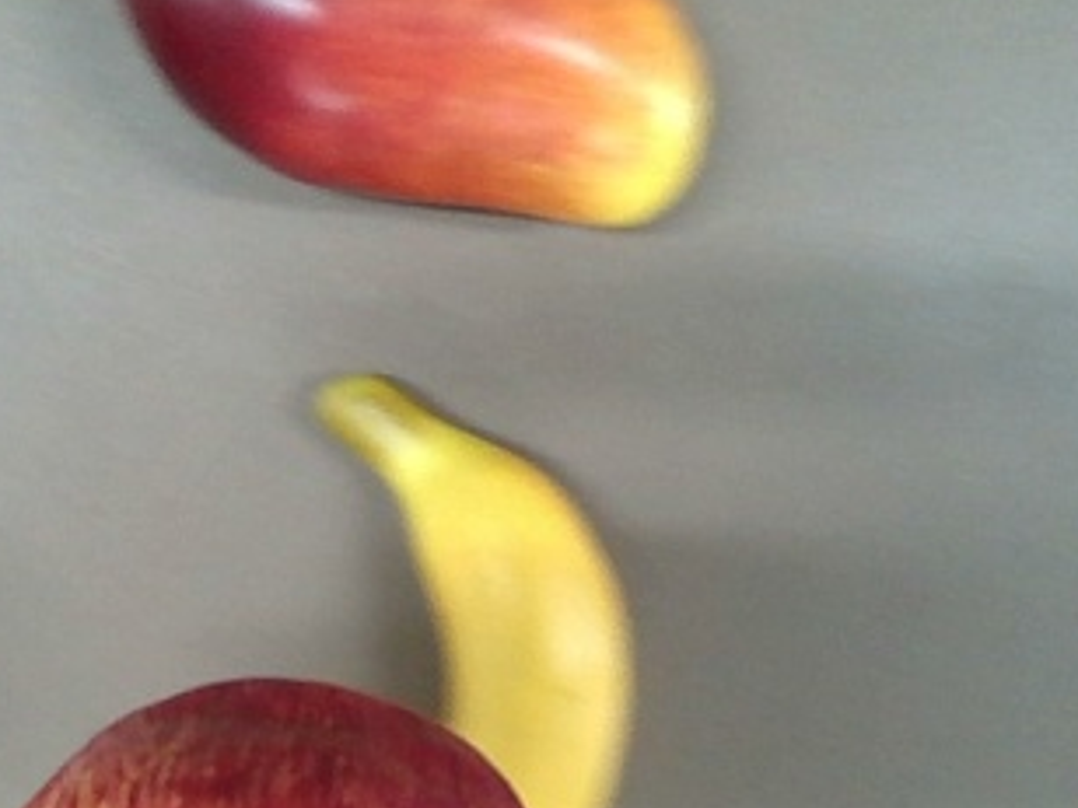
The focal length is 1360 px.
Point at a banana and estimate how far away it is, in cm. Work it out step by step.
Location: (519, 575)
Edge pixels: (439, 643), (614, 570)
Size in the image = sqrt((614 - 439)^2 + (643 - 570)^2) = 190 px
Actual size ≈ 4.1 cm
Depth = focal length * actual size / size in the image = 1360 * 4.1 / 190 = 29.3 cm
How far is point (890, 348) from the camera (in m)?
0.313
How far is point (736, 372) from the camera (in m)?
0.314
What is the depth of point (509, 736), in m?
0.290
